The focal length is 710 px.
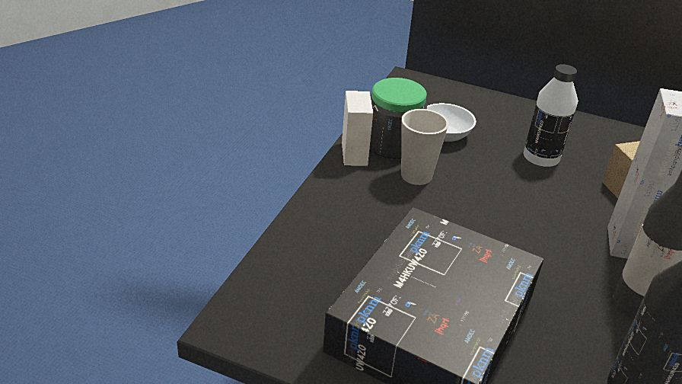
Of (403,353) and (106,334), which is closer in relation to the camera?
(403,353)

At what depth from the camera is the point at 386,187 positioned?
3.344 feet

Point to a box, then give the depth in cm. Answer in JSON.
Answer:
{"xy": [431, 305], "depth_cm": 75.4}

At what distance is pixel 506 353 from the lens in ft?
2.588

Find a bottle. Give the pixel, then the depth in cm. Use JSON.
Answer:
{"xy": [552, 118], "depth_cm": 103.7}

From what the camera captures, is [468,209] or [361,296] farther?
[468,209]

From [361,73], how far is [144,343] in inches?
61.91

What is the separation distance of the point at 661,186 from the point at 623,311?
15.8 centimetres

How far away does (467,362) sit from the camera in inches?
27.38

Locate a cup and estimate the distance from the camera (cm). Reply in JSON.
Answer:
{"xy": [421, 144], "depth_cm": 97.7}

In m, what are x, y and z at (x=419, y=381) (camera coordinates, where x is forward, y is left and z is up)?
(0.715, -0.080, -0.191)

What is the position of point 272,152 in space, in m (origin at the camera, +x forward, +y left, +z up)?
(2.439, 0.238, 0.135)

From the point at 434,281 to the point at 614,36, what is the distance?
2.313ft

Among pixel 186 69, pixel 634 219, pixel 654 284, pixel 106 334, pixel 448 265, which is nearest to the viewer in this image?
pixel 654 284

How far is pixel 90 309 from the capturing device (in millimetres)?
1828

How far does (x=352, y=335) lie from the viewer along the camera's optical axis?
0.733m

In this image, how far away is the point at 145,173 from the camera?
2303 millimetres

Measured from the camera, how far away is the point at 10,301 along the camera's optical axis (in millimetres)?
1834

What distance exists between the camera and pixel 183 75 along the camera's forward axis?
283.3 cm

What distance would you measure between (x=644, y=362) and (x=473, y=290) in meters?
0.183
